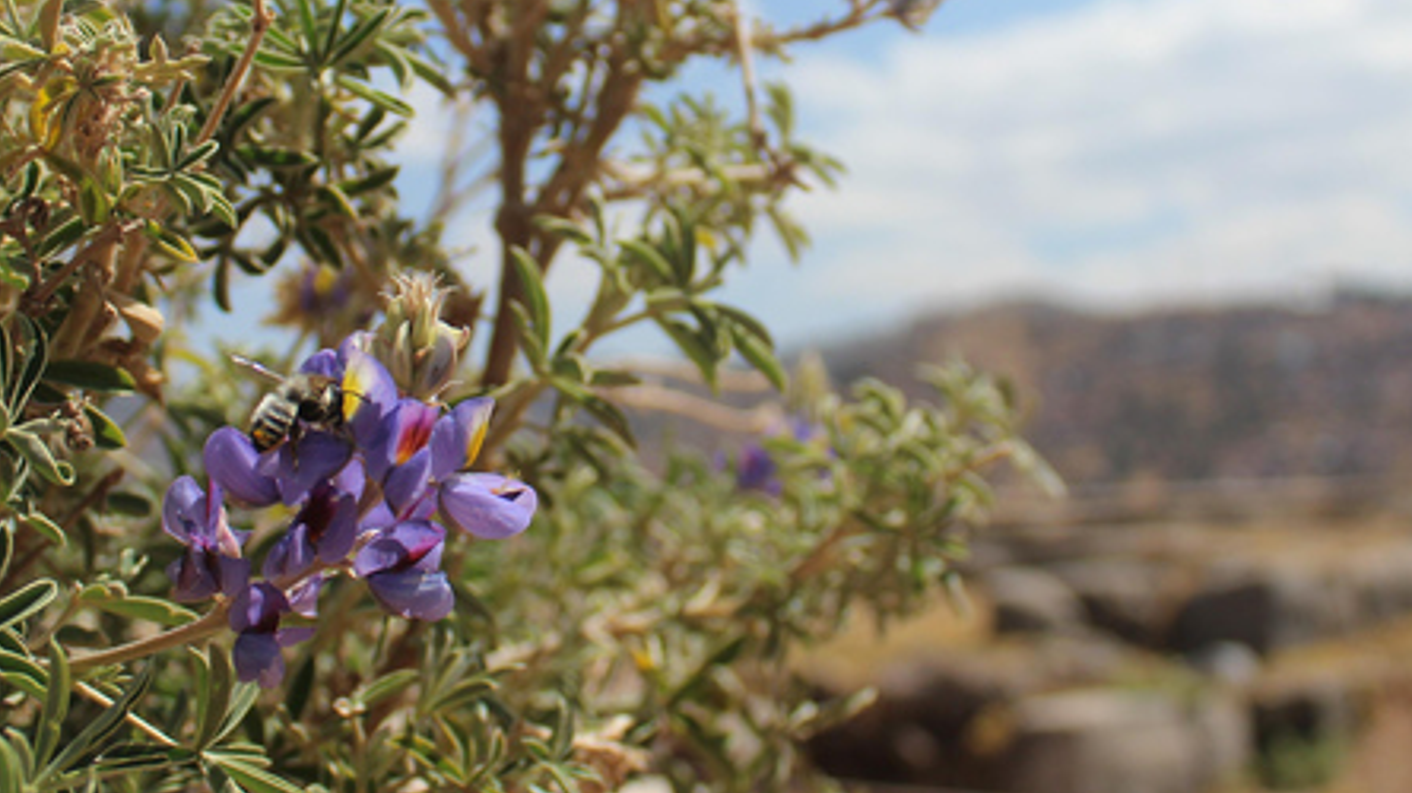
Query: need width of the purple lupine flower @ 341,505
Answer in cm. Round it.
Result: 5
Query: Compute the depth of the purple lupine flower @ 341,505 in camera coordinates. Answer in cm. Round it.
Result: 26
